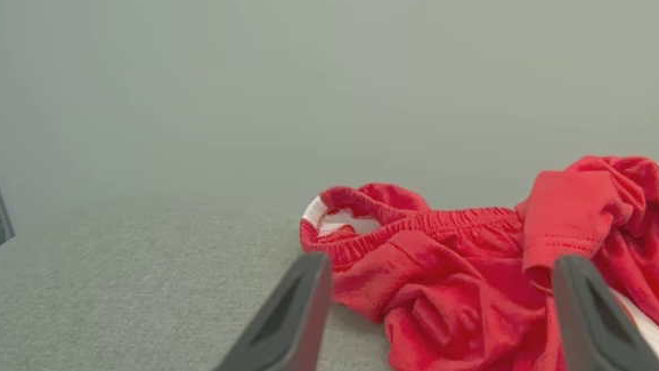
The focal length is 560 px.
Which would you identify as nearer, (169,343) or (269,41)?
(169,343)

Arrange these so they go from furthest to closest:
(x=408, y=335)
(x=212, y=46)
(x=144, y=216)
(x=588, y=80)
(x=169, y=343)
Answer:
(x=212, y=46)
(x=588, y=80)
(x=144, y=216)
(x=169, y=343)
(x=408, y=335)

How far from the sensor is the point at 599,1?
2.065ft

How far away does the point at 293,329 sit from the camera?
0.084 metres

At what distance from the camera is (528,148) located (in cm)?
72.1

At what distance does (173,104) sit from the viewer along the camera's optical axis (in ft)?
2.600

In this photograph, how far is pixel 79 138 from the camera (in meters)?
0.845

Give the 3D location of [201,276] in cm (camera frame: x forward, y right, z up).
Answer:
(37.2, -8.1, -5.9)

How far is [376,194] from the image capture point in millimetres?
380

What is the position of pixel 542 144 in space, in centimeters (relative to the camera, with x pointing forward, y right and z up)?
(71.4, 28.3, 5.7)

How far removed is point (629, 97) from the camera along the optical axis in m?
0.666

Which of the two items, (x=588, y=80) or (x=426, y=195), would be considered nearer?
(x=588, y=80)

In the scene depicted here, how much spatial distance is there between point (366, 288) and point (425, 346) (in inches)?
1.90

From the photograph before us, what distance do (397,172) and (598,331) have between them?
2.291 feet

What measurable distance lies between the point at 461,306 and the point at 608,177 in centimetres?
10.0

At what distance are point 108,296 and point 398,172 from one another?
479 mm

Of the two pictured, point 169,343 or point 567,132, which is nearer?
point 169,343

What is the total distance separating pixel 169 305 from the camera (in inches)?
13.64

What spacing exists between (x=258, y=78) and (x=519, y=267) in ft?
1.792

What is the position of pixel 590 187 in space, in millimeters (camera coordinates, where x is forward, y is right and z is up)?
(259, 128, 0)

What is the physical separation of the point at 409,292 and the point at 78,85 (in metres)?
0.669

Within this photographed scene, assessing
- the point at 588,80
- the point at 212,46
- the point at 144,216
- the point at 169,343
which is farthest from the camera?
the point at 212,46

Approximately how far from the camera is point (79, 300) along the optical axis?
0.360m
